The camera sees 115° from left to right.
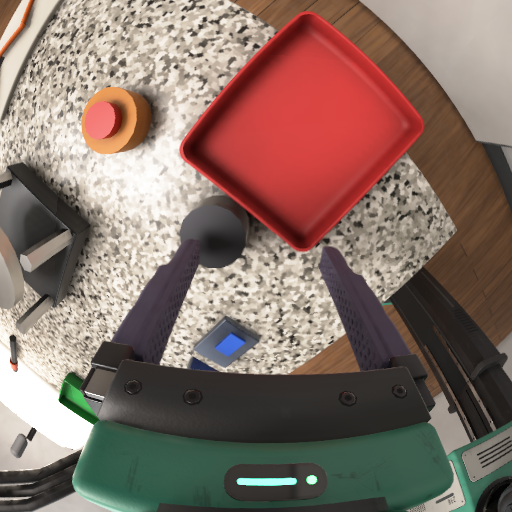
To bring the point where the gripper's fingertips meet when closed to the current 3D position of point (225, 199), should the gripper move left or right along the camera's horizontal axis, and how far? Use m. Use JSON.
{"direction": "left", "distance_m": 0.026}

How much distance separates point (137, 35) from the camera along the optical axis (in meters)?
0.136

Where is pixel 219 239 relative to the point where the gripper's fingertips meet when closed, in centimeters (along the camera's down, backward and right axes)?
(-1.0, -0.8, -2.8)

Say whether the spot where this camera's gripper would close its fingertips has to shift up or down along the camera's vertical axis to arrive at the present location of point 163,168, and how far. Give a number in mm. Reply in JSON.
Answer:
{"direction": "up", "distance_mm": 68}

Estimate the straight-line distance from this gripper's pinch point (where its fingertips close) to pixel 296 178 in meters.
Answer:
0.065

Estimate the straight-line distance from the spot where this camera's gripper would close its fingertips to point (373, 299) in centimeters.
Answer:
8.1

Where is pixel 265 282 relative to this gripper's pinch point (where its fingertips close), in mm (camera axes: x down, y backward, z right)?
(25, -59, 5)

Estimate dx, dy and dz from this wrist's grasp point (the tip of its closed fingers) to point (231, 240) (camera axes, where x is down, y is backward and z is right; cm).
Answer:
(-1.0, -0.8, -2.0)

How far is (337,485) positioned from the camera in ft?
0.107

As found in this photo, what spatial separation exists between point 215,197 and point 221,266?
5.2 centimetres

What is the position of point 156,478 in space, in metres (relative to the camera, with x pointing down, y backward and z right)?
(0.041, -0.032, -0.018)

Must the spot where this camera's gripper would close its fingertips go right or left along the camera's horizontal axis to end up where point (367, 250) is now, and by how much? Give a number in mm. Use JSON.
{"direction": "right", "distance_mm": 94}

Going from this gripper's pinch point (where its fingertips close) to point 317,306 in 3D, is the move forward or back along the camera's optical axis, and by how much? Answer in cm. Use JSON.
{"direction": "forward", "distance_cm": 6.8}

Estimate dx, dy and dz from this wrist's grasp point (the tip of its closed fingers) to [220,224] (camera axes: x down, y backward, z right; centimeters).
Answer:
(-2.0, -0.3, -2.7)

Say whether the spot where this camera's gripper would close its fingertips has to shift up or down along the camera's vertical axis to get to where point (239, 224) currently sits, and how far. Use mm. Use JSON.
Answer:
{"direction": "up", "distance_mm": 20}

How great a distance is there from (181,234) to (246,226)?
0.154 feet

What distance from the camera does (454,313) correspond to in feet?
1.715

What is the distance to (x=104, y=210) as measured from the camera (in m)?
0.203

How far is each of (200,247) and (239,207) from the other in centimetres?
4.2

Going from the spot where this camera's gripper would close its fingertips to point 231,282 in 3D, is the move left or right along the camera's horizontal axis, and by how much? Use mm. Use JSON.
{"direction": "left", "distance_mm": 25}
